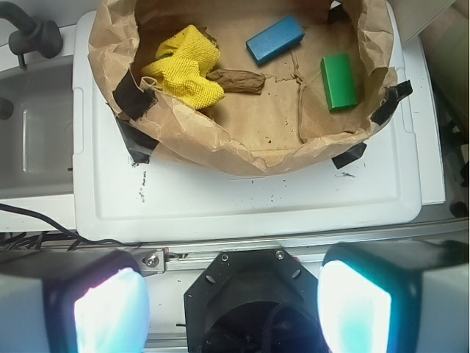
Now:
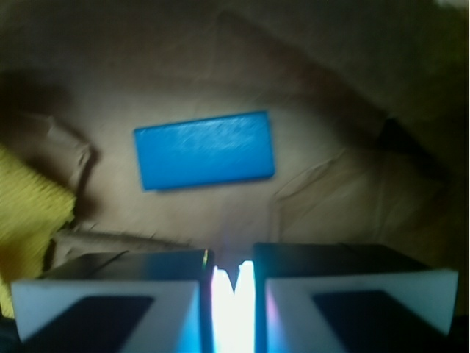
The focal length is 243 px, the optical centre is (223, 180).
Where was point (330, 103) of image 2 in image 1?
[306, 10]
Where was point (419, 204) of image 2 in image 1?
[348, 37]
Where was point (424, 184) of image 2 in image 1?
[348, 29]
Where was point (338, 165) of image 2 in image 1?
[315, 33]
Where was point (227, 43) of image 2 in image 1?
out of view
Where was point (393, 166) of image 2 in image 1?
[335, 28]
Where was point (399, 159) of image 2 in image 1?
[336, 24]
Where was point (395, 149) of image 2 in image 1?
[334, 21]
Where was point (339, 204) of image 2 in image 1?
[319, 47]
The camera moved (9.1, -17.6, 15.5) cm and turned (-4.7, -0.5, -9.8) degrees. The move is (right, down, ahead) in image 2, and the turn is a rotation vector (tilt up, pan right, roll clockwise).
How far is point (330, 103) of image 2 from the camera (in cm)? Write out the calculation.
Match in image 1: (306, 10)
Lens distortion: too large to triangulate
Depth ≈ 11.1 cm
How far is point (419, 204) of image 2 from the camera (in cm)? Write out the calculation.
Match in image 1: (348, 37)
Lens distortion: too large to triangulate
Depth ≈ 10.5 cm
